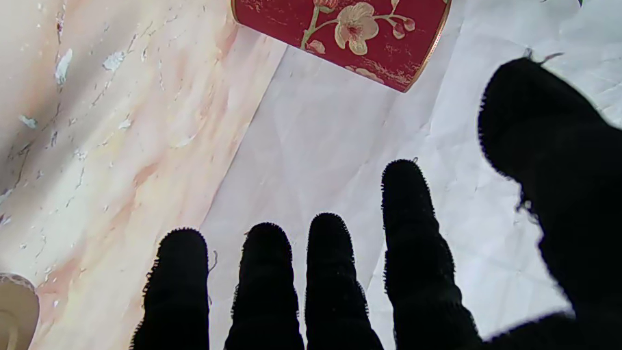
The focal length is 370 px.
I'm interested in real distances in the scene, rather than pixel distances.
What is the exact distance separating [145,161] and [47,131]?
10.7 centimetres

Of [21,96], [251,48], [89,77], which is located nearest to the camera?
[21,96]

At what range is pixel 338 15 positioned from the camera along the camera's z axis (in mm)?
299

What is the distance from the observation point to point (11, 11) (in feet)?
0.447

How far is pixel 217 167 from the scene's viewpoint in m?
0.496

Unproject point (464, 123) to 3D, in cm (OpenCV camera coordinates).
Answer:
(24.3, -8.1, 58.6)

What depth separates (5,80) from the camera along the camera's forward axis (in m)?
0.144

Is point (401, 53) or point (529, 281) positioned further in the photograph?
point (529, 281)

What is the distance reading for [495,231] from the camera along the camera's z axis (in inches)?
20.29

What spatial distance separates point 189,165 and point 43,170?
7.91 inches

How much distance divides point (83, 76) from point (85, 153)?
4.5 cm

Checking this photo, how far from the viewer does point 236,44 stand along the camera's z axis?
1.260 ft

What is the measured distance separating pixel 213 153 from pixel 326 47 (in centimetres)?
21.0

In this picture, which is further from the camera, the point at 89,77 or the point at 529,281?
the point at 529,281

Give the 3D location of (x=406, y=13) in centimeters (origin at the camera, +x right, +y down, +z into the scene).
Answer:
(7.5, -12.7, 29.1)

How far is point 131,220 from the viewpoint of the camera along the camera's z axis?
0.295 m

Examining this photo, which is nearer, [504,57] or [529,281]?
[529,281]

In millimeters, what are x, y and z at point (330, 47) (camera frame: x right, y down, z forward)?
(17, -108, 315)

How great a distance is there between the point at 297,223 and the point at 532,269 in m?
0.324

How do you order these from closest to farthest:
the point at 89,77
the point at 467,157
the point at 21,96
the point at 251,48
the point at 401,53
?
1. the point at 21,96
2. the point at 89,77
3. the point at 401,53
4. the point at 251,48
5. the point at 467,157

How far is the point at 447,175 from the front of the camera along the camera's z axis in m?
0.550

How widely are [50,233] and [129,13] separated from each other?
0.126 meters

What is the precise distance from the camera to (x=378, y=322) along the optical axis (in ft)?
1.625
